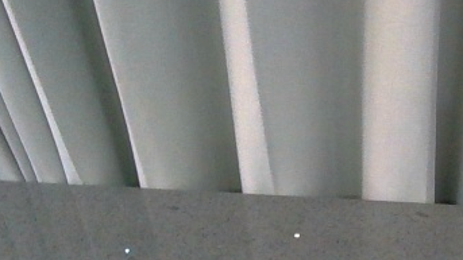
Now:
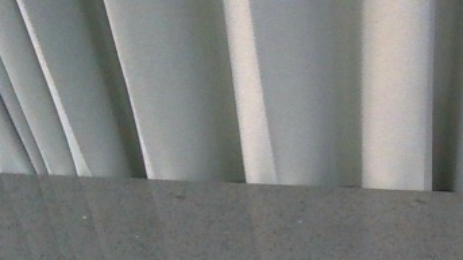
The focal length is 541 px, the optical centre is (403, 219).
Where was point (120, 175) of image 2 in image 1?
[112, 183]
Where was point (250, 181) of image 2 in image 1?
[246, 191]
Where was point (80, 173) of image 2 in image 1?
[70, 180]
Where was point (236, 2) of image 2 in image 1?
[233, 6]
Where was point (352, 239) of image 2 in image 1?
[351, 254]
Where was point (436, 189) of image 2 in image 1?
[439, 201]
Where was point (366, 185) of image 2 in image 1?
[366, 196]
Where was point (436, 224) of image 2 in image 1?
[439, 239]
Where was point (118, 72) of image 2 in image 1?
[110, 77]
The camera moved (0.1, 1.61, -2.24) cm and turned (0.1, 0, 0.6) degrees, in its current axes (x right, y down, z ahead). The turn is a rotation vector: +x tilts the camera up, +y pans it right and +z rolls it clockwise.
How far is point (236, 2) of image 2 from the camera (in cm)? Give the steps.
Same point in image 1: (233, 6)
Lens distortion: small
Without the rotation = (233, 6) rotated by (-0.1, 0, -0.6) degrees = (231, 9)
Disparity in y = 9 − 2 = 7 px, too small to triangulate
Depth ≈ 54.4 cm
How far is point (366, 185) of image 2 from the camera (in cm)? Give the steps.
Same point in image 1: (366, 196)
Lens distortion: small
Without the rotation = (366, 196) rotated by (-0.1, 0, -0.6) degrees = (366, 197)
Disparity in y = 197 − 185 = 12 px
Pixels from centre = 197 − 219 = -22 px
Depth = (focal length × move down − pixels from centre × move ahead) / disparity = (541 × 1.61 − (-22) × (-2.24)) / 12 = (871.01 − 49.28) / 12 = 821.73 / 12 = 68.5 cm
